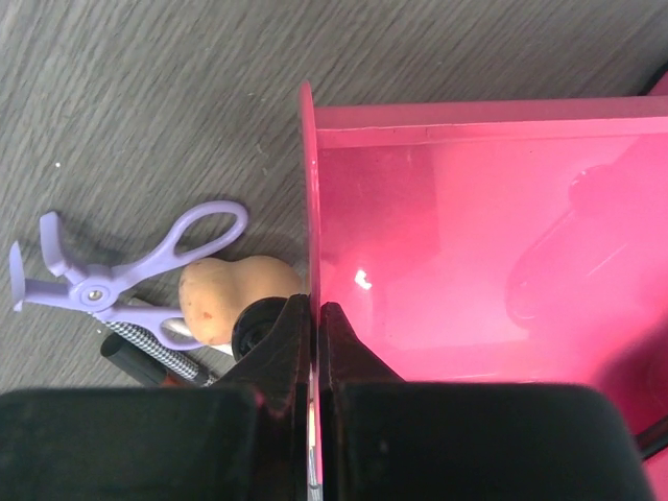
Need depth of the point at [526, 166] from the camera. (in centimeters) Format: JSON
Answer: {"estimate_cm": 16.9}
Seen from the camera, which is farther off, the point at [392, 93] or the point at [62, 356]? Format: JSON
Answer: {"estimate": "point at [62, 356]"}
How long would a straight line from the point at [392, 93] to the point at [526, 166] be? (in centimeters) Format: JSON
Answer: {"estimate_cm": 5.9}
